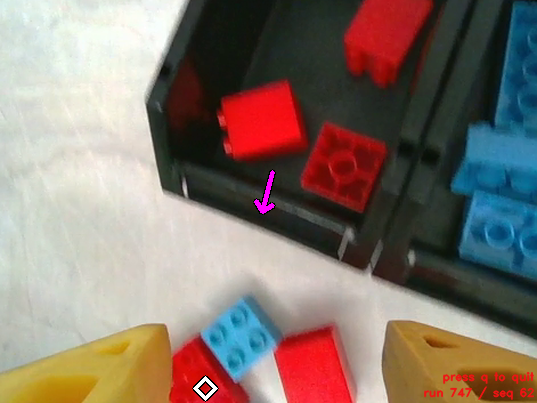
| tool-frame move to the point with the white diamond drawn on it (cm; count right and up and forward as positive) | -3.6, -13.9, +10.1 |
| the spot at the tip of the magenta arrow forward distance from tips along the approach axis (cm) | 13.1 |
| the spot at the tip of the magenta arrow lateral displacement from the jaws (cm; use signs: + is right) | -0.5 |
